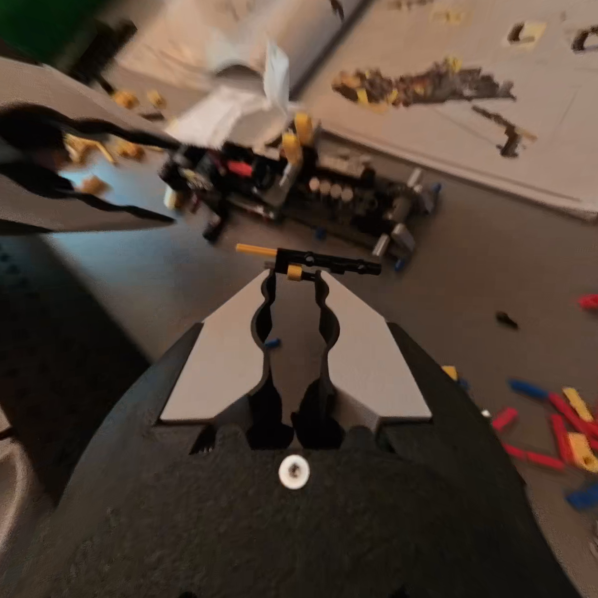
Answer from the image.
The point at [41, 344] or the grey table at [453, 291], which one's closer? the grey table at [453, 291]
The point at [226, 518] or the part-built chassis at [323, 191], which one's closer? the point at [226, 518]
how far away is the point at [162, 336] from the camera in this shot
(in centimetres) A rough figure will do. 21 cm
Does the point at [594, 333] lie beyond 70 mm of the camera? yes
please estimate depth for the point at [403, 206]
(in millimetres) 169 mm
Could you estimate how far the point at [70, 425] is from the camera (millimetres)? 178 mm
